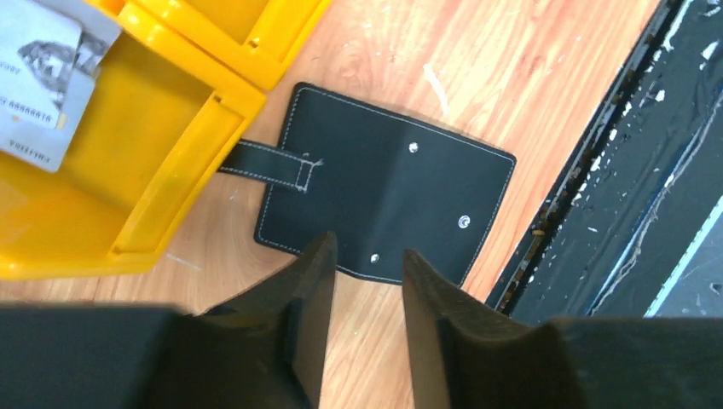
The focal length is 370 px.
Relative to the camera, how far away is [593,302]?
0.967 feet

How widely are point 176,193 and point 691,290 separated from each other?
0.403 meters

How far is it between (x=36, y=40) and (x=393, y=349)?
0.914 ft

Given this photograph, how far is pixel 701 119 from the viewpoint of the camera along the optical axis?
26.7cm

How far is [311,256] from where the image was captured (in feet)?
0.429

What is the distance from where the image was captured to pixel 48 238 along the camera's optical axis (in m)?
0.168

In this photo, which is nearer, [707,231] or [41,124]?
[41,124]

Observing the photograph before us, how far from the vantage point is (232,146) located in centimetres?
19.2

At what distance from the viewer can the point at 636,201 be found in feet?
0.911

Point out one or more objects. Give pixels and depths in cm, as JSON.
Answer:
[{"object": "black rail", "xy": [631, 170], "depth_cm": 27.0}]

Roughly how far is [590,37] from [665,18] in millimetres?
57

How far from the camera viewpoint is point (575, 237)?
0.278 metres

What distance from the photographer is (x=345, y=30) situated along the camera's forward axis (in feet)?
0.699

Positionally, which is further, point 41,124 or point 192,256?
point 192,256

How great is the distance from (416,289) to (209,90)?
0.571ft

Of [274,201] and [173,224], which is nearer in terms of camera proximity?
[173,224]

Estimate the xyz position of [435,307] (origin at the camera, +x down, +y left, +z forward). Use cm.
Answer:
(2.3, -1.6, 8.6)

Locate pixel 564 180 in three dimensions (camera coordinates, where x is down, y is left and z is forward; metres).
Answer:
(-0.020, -0.143, 0.265)
